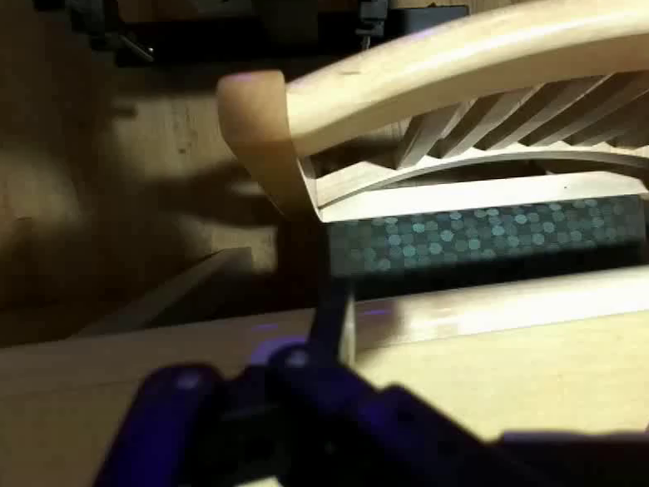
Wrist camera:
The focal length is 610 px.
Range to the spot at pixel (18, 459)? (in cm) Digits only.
40.8
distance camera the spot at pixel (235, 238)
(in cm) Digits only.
116.4
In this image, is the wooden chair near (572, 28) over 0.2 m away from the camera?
yep
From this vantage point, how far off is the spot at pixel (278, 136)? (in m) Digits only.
0.289
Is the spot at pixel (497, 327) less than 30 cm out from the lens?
nope
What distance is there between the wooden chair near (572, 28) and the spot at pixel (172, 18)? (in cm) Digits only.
94.3
